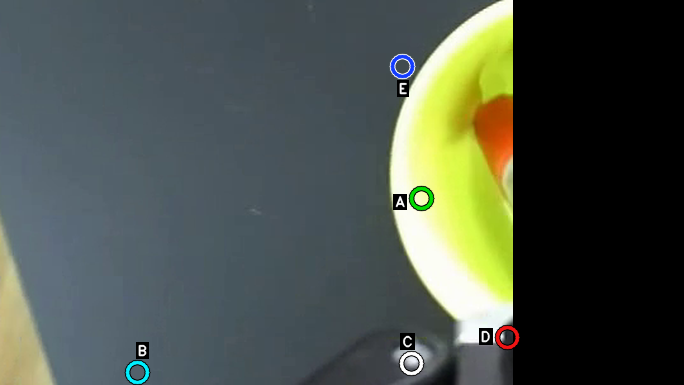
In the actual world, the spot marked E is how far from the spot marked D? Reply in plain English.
~8.1 inches
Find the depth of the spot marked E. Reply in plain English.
That's 12.6 inches.
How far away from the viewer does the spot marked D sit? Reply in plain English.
Close to 4.9 inches.
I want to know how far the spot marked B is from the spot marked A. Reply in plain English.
It's about 8.1 inches.
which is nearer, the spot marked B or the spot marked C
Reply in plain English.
Looks like the spot marked C.
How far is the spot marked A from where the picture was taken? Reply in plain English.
Its depth is about 8.8 inches.
